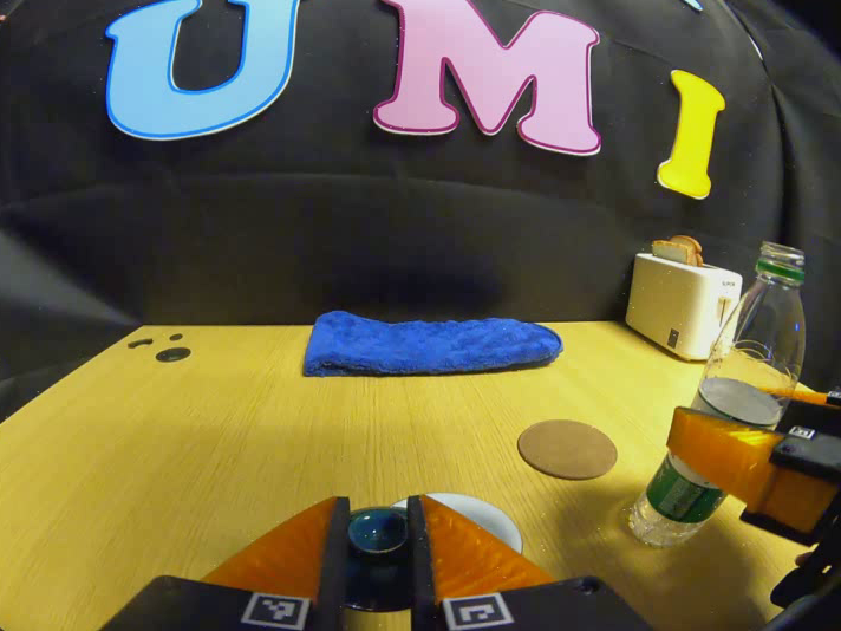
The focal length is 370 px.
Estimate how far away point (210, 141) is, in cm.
44.1
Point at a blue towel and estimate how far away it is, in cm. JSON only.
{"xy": [356, 346], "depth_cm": 50.3}
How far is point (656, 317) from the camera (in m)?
0.51
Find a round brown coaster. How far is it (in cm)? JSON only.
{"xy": [566, 449], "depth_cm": 28.2}
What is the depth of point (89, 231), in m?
0.49
